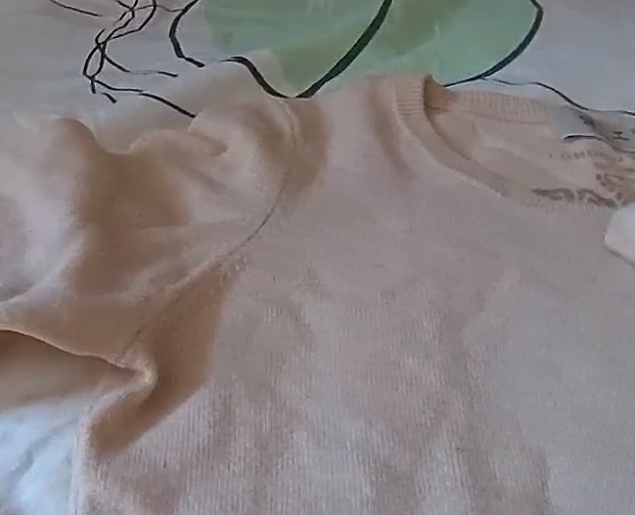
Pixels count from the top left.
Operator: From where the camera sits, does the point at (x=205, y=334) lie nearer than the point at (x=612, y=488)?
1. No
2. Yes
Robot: 1.
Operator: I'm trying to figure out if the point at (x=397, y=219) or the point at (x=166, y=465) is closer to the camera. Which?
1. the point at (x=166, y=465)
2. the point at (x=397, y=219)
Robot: 1.
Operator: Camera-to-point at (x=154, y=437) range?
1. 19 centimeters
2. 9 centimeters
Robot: 1.
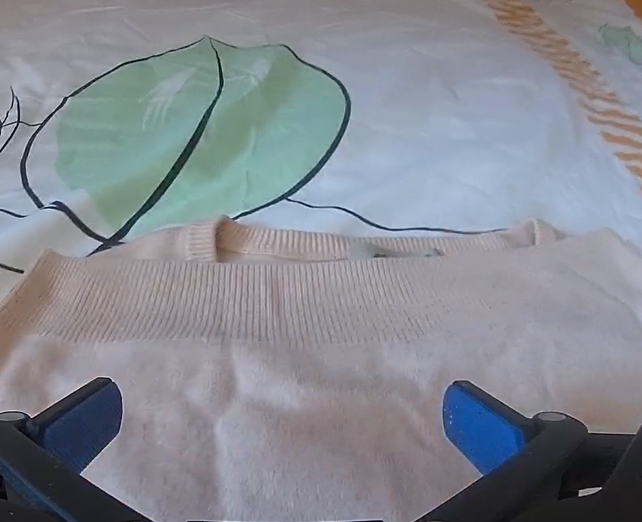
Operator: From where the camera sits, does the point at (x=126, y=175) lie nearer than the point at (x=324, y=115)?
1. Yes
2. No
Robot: 1.
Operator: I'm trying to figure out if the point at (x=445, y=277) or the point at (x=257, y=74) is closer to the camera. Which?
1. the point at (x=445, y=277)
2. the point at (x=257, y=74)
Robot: 1.
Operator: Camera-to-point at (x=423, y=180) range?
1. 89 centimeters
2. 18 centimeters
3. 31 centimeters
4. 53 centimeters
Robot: 3.
